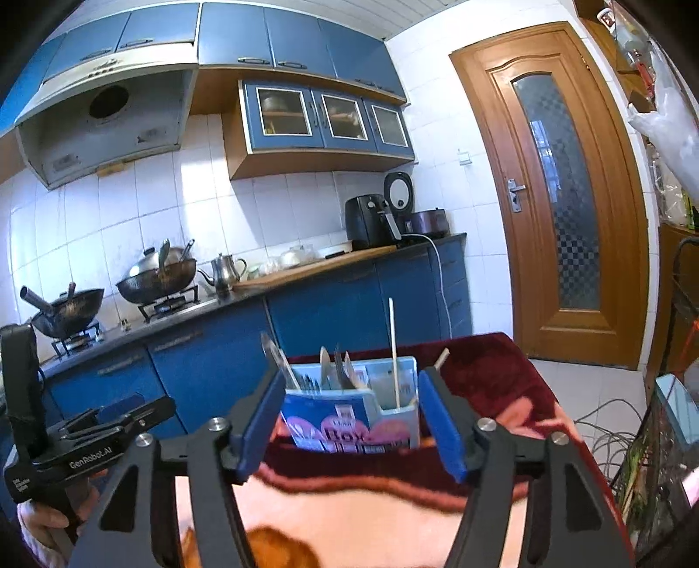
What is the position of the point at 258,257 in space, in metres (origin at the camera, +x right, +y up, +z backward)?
(-0.451, 0.225, -1.250)

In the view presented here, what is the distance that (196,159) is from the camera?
1.002 meters

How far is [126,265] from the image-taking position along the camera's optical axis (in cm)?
84.6

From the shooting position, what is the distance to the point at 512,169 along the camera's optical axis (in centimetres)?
109.2

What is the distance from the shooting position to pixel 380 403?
358mm

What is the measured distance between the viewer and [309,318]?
870mm

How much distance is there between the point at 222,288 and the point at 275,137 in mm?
689

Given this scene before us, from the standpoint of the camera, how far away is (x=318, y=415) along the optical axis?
30.7cm

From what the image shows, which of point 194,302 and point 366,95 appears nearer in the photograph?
point 194,302

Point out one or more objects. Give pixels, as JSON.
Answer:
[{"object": "chopstick", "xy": [393, 349]}]

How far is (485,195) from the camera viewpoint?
129.2cm

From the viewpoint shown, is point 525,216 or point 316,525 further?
point 525,216

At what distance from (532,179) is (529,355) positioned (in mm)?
1002

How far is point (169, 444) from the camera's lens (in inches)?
2.55

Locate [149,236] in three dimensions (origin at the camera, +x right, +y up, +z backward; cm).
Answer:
(-88.2, 29.4, -90.9)

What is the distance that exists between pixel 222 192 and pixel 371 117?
3.021 ft

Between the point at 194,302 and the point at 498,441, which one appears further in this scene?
the point at 194,302

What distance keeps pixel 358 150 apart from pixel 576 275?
1.316 meters
